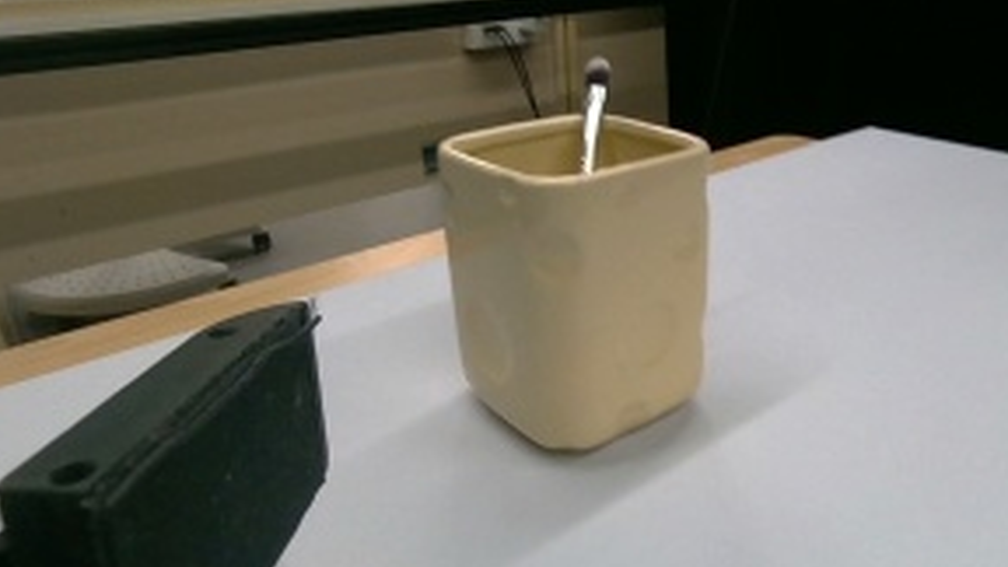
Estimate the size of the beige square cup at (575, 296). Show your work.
Actual size ~ 13.8 cm
Edge pixels: (575, 117), (575, 449)
Size in the image = 449 - 117 = 332 px
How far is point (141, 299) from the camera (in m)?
1.681
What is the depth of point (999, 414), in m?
0.302
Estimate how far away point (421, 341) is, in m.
0.375
